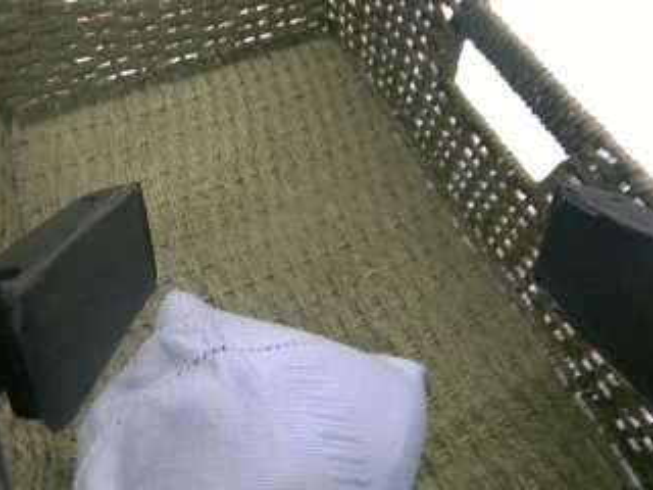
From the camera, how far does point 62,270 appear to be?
66mm

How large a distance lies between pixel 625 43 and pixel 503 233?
0.26 meters

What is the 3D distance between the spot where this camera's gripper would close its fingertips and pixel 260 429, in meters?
0.08

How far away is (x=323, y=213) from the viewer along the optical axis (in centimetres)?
28.0

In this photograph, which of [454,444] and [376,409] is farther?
[454,444]

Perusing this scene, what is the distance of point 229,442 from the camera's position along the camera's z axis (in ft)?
0.48

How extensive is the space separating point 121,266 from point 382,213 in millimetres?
215

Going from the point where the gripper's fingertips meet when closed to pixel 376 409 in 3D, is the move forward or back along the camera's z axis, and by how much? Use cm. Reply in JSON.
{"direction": "forward", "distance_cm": 5.9}

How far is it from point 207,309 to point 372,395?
0.08m

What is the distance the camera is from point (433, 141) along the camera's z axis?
28.0 cm

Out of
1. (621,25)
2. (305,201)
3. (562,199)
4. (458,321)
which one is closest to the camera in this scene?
(562,199)

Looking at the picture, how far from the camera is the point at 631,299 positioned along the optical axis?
0.07 metres

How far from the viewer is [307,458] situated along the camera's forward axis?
0.488 feet

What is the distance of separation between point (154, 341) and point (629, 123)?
0.37 m

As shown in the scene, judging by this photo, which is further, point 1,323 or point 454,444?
point 454,444

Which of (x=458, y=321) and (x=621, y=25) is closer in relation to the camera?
(x=458, y=321)

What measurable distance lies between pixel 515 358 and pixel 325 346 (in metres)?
0.12

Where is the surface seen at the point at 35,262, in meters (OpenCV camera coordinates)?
(-0.042, 0.003, 0.063)

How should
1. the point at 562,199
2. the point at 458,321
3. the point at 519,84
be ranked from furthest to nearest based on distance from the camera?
the point at 458,321
the point at 519,84
the point at 562,199

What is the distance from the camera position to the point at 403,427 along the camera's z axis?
16.9 centimetres

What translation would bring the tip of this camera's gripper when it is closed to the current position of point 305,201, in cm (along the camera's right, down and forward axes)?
(-1.6, -2.3, 17.6)

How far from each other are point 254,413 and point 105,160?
217 millimetres

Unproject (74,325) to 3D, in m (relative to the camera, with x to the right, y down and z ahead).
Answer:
(-0.040, 0.013, 0.070)

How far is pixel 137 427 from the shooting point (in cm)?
15.4

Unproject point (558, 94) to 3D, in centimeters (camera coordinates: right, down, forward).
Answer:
(9.4, -6.1, 18.1)

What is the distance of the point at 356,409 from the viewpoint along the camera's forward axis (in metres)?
0.16

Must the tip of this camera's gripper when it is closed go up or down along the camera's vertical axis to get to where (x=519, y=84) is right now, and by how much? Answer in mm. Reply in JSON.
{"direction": "up", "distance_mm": 66}
